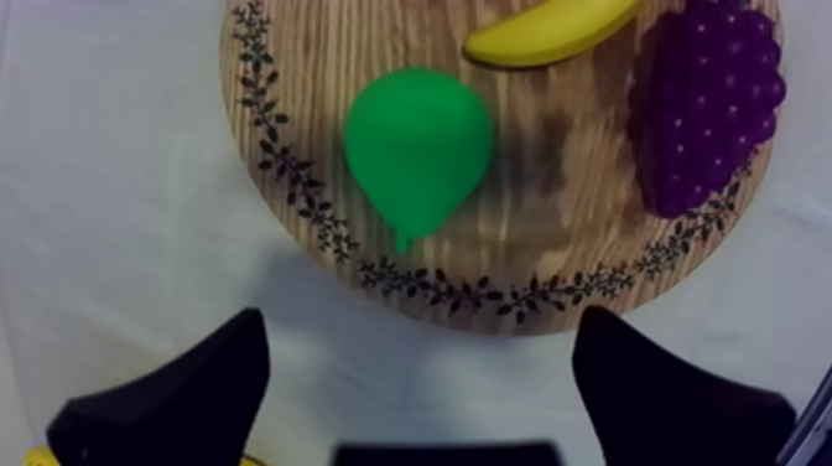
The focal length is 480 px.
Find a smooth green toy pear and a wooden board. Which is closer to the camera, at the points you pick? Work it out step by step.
Smooth green toy pear: pixel (420, 127), depth ≈ 20.4 cm
Wooden board: pixel (552, 244), depth ≈ 26.9 cm
Compare the depths: 20.4 < 26.9
Closer to the camera: smooth green toy pear
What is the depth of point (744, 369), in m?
0.281
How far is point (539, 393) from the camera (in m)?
0.301
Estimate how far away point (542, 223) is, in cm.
26.8
